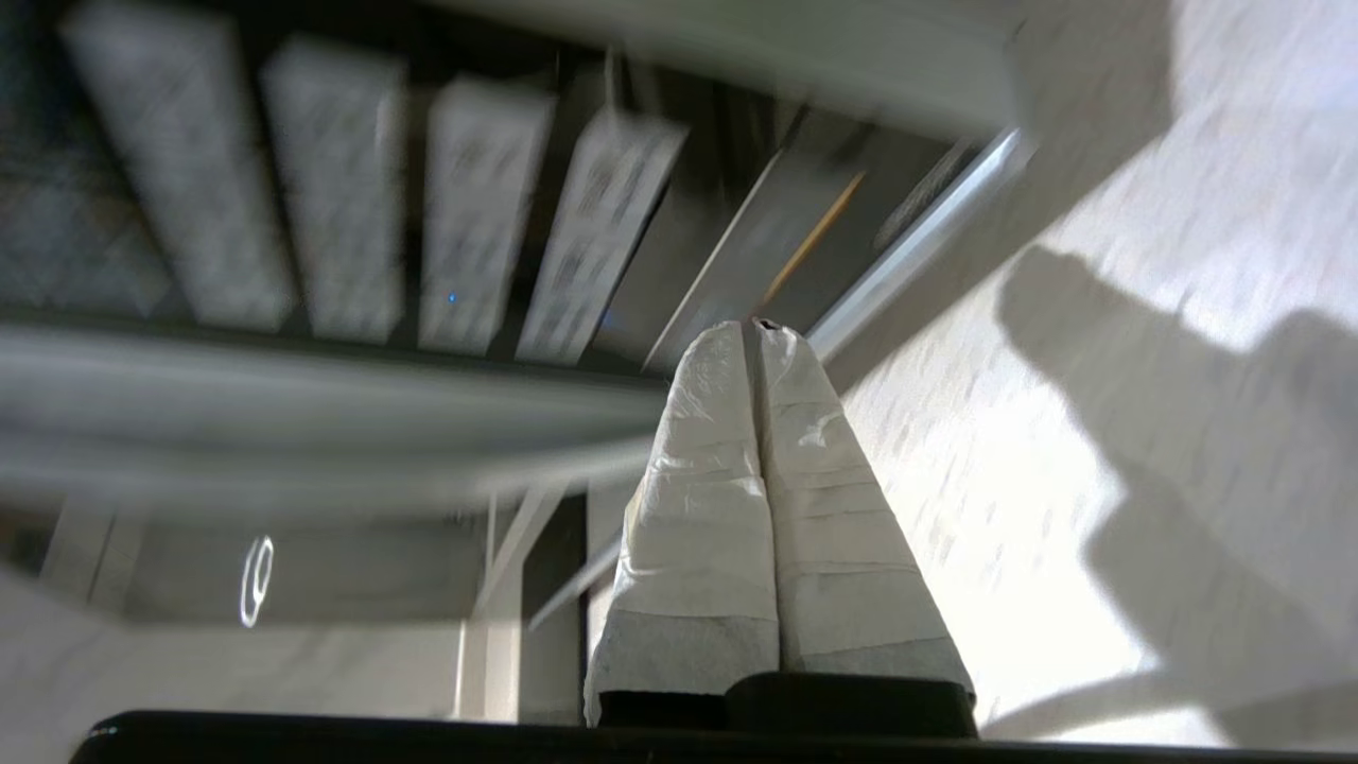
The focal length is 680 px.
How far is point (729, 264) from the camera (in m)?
0.133
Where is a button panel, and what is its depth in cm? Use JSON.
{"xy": [476, 212], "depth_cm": 11.4}
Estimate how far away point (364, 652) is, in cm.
110.3
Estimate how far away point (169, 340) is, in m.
0.137
